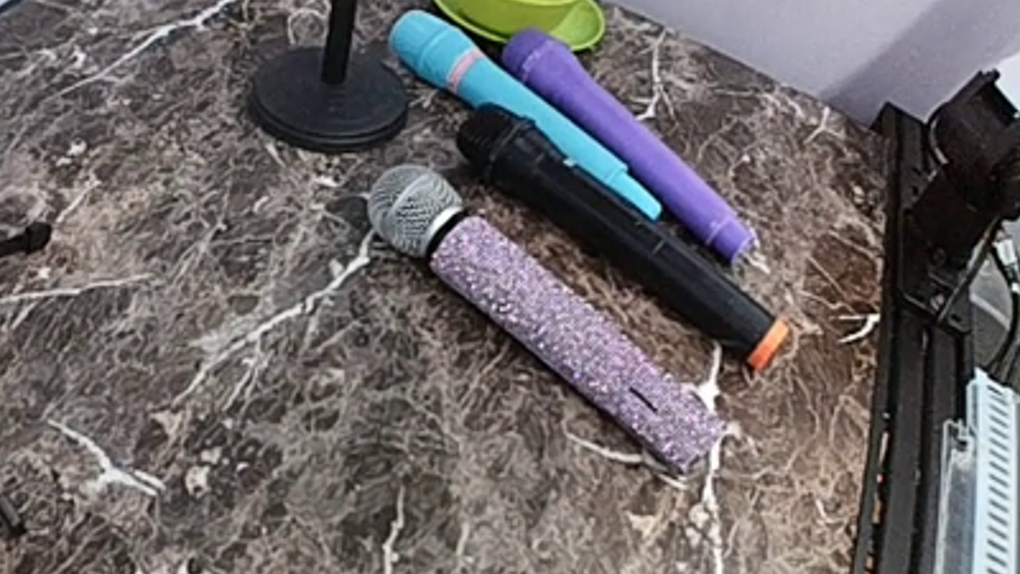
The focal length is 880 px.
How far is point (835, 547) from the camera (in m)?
0.447
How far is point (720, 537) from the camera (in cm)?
43.9
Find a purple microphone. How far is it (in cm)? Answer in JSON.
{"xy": [541, 62], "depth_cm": 59.3}
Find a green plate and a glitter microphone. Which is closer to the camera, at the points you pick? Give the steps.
Green plate: pixel (587, 16), depth: about 68.3 cm
Glitter microphone: pixel (416, 210), depth: about 47.3 cm
Depths: 47.3 < 68.3
Closer to the camera: glitter microphone
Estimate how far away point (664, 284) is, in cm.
51.2
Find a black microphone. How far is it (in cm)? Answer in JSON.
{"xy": [513, 156], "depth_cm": 52.7}
